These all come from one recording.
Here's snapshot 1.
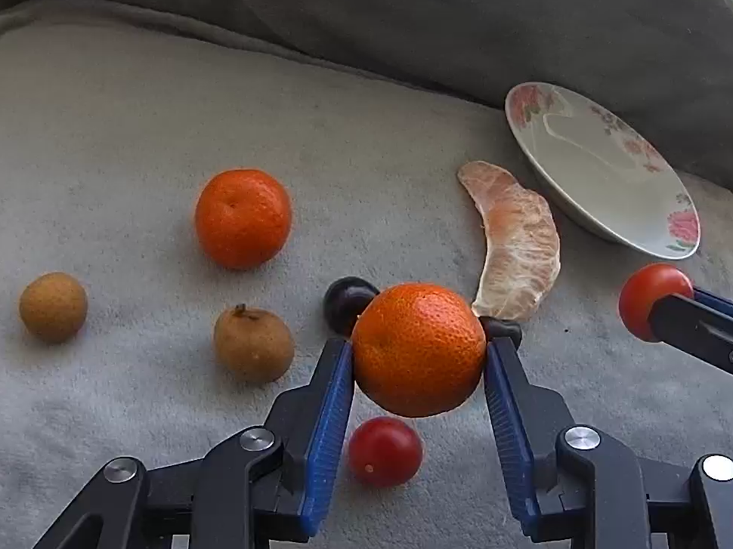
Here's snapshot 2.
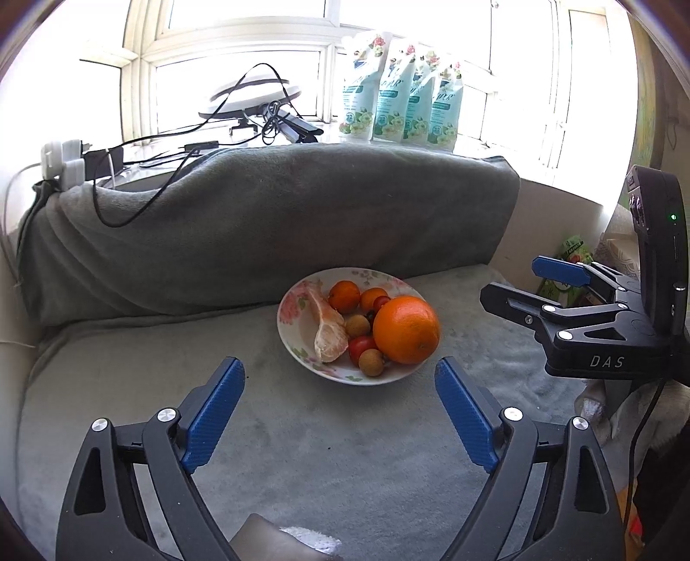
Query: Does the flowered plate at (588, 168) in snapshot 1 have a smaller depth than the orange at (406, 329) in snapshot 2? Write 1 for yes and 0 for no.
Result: 0
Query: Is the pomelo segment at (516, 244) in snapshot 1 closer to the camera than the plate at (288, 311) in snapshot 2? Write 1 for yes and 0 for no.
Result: 1
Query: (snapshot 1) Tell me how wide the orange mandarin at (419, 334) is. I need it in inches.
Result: 1.3
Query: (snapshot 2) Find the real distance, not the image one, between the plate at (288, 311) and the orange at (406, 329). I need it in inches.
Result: 5.5
